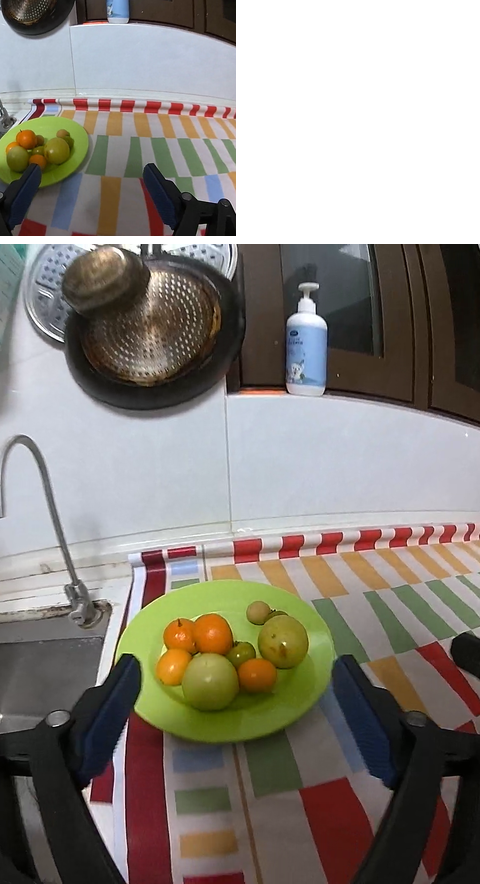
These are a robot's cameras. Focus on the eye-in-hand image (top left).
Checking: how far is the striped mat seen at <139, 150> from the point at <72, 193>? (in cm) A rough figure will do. 16 centimeters
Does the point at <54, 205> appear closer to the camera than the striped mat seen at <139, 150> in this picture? yes
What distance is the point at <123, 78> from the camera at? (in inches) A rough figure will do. 17 inches
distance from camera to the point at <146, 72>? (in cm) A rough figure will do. 41 centimeters
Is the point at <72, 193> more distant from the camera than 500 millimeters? no
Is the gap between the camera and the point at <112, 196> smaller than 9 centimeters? no
